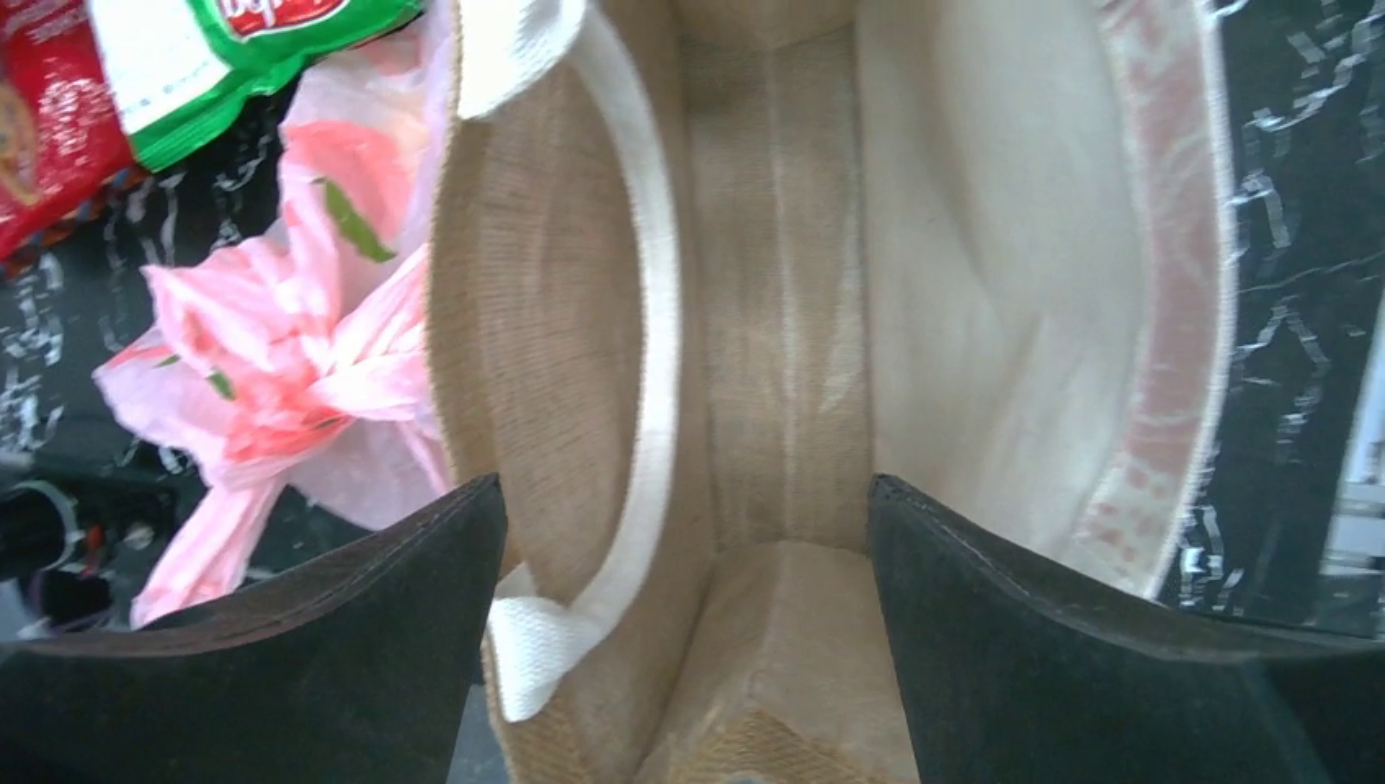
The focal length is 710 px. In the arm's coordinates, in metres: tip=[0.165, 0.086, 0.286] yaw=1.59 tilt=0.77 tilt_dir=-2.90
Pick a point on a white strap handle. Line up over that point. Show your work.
White strap handle: pixel (521, 33)
Spot straight below the gripper: (778, 372)
Offset right in the picture ≈ -0.042 m
Offset up in the picture ≈ 0.101 m
Picture right, in the arm's axes = (cos(yaw), sin(yaw)) = (cos(1.59), sin(1.59)) = (-0.019, 1.000)
Picture up, in the arm's axes = (-sin(yaw), cos(yaw)) = (-1.000, -0.019)
Move = offset right × picture right + offset up × picture up = -0.042 × (-0.019, 1.000) + 0.101 × (-1.000, -0.019) = (-0.100, -0.044) m
Goal = tip + move = (0.165, 0.086) + (-0.100, -0.044) = (0.065, 0.042) m
Length of the move = √((-0.100)² + (-0.044)²) = 0.109 m
Already lined up (within 0.02 m)? 0.109 ≥ 0.02, so no
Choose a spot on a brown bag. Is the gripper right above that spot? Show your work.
Brown bag: pixel (930, 311)
Spot straight below the gripper: (778, 372)
Offset right in the picture ≈ 0.078 m
Offset up in the picture ≈ 0.036 m
Picture right, in the arm's axes = (cos(yaw), sin(yaw)) = (cos(1.59), sin(1.59)) = (-0.019, 1.000)
Picture up, in the arm's axes = (-sin(yaw), cos(yaw)) = (-1.000, -0.019)
Move = offset right × picture right + offset up × picture up = 0.078 × (-0.019, 1.000) + 0.036 × (-1.000, -0.019) = (-0.037, 0.077) m
Goal = tip + move = (0.165, 0.086) + (-0.037, 0.077) = (0.128, 0.163) m
Length of the move = √((-0.037)² + 0.077²) = 0.085 m
Lined up (within 0.02 m)? 0.085 ≥ 0.02, so no
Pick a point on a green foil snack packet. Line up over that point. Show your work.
Green foil snack packet: pixel (195, 53)
Spot straight below the gripper: (778, 372)
Offset right in the picture ≈ -0.281 m
Offset up in the picture ≈ 0.162 m
Picture right, in the arm's axes = (cos(yaw), sin(yaw)) = (cos(1.59), sin(1.59)) = (-0.019, 1.000)
Picture up, in the arm's axes = (-sin(yaw), cos(yaw)) = (-1.000, -0.019)
Move = offset right × picture right + offset up × picture up = -0.281 × (-0.019, 1.000) + 0.162 × (-1.000, -0.019) = (-0.157, -0.284) m
Goal = tip + move = (0.165, 0.086) + (-0.157, -0.284) = (0.008, -0.198) m
Length of the move = √((-0.157)² + (-0.284)²) = 0.325 m
Already lined up (within 0.02 m)? 0.325 ≥ 0.02, so no
